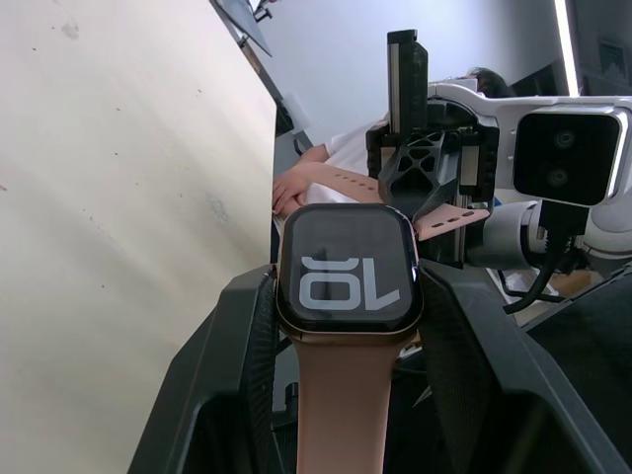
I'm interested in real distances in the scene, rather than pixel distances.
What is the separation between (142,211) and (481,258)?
0.915 feet

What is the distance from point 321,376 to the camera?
0.297ft

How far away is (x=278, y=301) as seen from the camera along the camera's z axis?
0.088 m

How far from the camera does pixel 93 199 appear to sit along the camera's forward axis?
179 mm

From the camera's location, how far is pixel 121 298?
0.539ft

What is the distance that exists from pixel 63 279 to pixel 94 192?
0.054 meters

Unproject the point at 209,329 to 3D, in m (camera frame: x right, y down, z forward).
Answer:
(-0.019, 0.016, 0.070)

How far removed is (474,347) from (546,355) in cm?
1.2

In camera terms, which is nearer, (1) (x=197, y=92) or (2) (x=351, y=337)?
(2) (x=351, y=337)

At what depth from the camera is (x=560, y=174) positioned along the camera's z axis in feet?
0.553

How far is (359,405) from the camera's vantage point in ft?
0.306

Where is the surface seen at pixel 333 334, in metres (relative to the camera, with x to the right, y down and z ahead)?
(0.004, 0.021, 0.084)

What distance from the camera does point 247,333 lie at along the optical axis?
0.221 feet

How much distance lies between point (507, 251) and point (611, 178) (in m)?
0.181

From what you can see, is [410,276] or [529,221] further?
[529,221]

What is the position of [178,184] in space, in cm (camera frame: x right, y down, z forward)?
(-9.0, -3.5, 25.7)

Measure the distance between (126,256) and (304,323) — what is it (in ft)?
0.422

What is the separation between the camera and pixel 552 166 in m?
0.169

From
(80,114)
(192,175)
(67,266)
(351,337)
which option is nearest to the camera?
(351,337)

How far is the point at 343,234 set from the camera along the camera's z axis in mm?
99

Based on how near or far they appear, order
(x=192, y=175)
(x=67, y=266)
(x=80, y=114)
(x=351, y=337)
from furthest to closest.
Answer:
(x=192, y=175) → (x=80, y=114) → (x=67, y=266) → (x=351, y=337)
